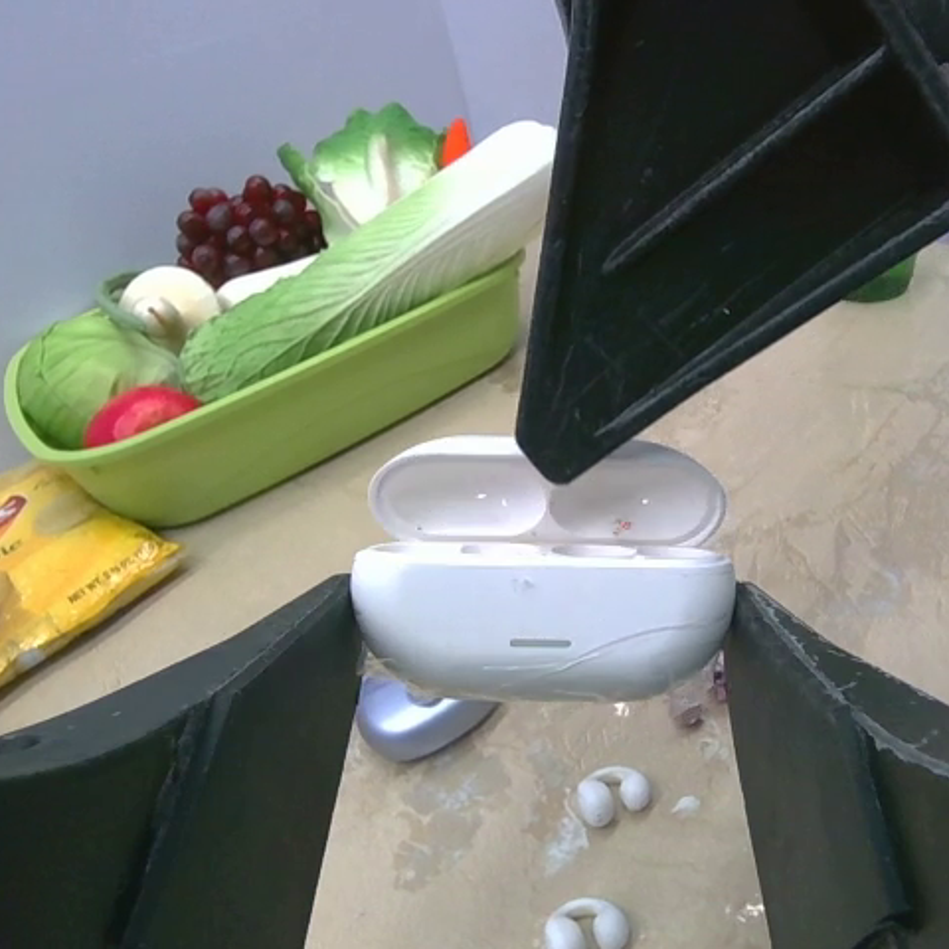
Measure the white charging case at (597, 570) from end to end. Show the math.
Real size ≈ 6.4 cm
Edges: (355, 562), (734, 576)
Size in the image = √((734 - 355)² + (576 - 562)²) = 379 px
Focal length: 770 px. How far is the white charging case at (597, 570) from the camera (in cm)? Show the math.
Depth = focal length × real size / size in the image = 770 × 6.4 / 379 = 13.0 cm
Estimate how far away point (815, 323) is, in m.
0.556
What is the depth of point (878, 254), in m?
0.108
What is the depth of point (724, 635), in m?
0.134
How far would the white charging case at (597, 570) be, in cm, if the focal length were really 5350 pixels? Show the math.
Depth = focal length × real size / size in the image = 5350 × 6.4 / 379 = 90.3 cm
